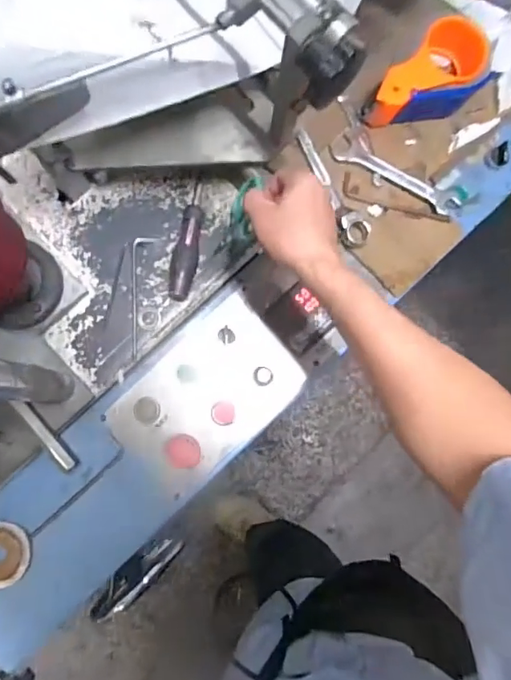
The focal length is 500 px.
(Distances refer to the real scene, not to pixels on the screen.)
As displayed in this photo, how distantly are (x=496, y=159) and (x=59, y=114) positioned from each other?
0.54 m

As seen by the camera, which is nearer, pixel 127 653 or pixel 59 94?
pixel 59 94

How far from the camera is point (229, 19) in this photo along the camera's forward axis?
41.0 centimetres

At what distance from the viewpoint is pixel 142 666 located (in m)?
1.26

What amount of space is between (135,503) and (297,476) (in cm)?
75.2

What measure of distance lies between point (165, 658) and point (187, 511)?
372 mm

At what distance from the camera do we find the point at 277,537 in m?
1.08

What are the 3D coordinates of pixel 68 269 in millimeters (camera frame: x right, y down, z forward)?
(-230, -86, 609)

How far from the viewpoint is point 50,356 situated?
1.956 ft

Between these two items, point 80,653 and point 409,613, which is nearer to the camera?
point 409,613

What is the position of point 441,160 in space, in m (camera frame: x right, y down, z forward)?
(0.237, -0.229, 0.668)

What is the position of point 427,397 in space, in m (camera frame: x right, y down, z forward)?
(0.130, 0.044, 0.390)

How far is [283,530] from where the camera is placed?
3.517ft

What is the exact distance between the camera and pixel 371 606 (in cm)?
53.9

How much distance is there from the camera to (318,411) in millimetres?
1335

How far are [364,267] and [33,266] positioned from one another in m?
0.40

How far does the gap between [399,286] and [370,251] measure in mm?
64

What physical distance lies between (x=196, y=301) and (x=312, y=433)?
2.602ft

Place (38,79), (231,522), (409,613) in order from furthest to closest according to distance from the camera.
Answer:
(231,522) > (409,613) > (38,79)

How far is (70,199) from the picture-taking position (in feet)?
2.05

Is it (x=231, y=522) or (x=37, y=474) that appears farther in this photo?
(x=231, y=522)

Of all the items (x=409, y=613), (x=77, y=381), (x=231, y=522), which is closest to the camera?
(x=409, y=613)

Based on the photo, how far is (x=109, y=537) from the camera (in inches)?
23.67
